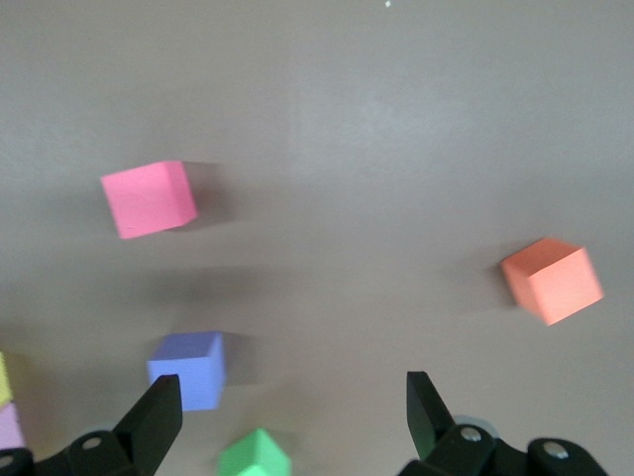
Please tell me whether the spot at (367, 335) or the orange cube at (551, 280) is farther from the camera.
spot at (367, 335)
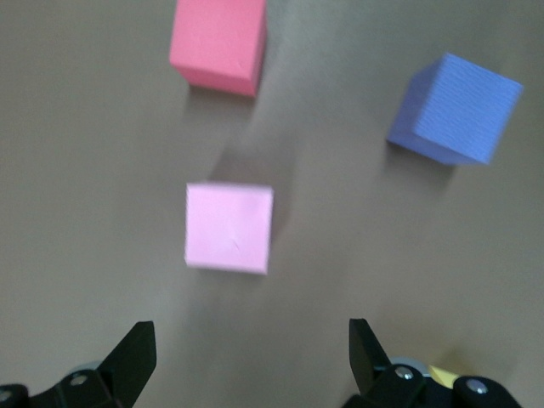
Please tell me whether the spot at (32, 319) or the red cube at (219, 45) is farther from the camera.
spot at (32, 319)
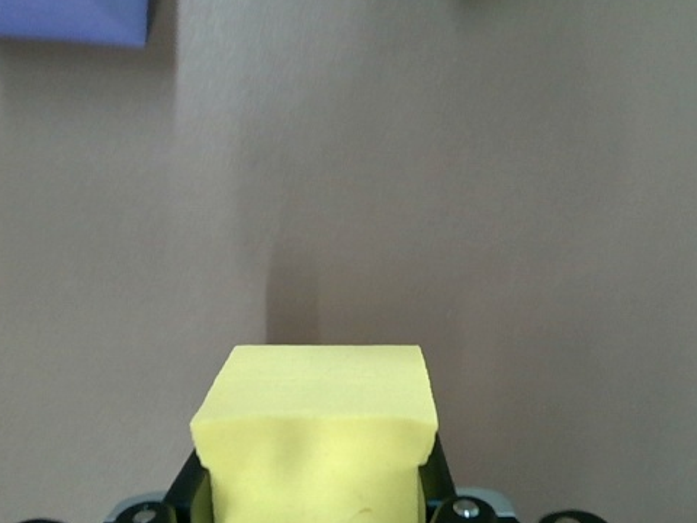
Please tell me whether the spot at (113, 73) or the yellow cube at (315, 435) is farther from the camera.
spot at (113, 73)
